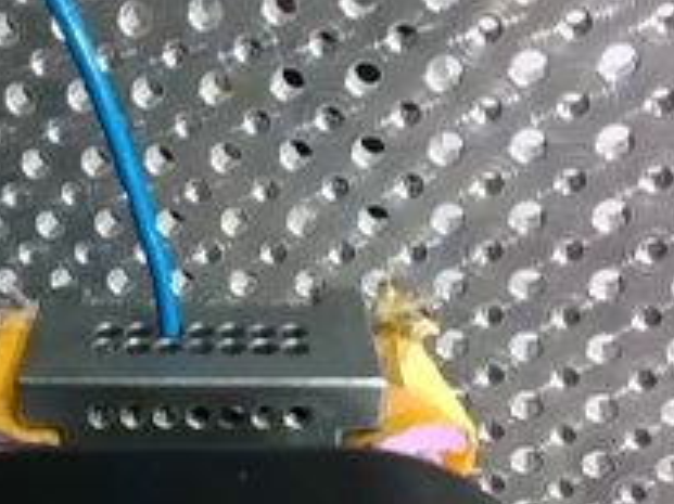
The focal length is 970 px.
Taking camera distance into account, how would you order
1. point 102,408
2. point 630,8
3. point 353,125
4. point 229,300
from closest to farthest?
point 102,408 → point 630,8 → point 353,125 → point 229,300

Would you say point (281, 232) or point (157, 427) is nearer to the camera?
point (157, 427)

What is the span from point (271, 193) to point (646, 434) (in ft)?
0.42

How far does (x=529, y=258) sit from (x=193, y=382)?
0.18 m

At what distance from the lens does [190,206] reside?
284mm

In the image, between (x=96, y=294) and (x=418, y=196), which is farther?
(x=96, y=294)

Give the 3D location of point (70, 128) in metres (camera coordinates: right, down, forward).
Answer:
(-0.078, -0.037, 0.282)

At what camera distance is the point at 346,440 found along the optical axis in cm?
11.6

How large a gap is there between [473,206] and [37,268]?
13.7cm

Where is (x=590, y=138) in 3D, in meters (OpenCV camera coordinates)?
(0.062, -0.028, 0.257)

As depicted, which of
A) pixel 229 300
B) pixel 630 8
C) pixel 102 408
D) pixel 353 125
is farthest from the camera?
pixel 229 300

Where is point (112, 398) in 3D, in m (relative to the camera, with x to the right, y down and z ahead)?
(-0.026, 0.017, 0.110)

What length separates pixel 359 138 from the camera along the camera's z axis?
26.6 cm

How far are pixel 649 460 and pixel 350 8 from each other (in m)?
0.16

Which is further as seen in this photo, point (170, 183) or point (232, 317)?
point (170, 183)

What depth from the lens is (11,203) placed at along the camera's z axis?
11.62 inches

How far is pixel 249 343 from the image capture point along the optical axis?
0.12 metres

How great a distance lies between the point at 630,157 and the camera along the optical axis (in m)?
0.26

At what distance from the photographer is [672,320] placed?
0.28 meters

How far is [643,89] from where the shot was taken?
9.84 inches

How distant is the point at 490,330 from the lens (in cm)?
28.7

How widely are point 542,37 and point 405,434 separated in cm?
15.6

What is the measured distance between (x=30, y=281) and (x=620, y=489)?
19.3 centimetres
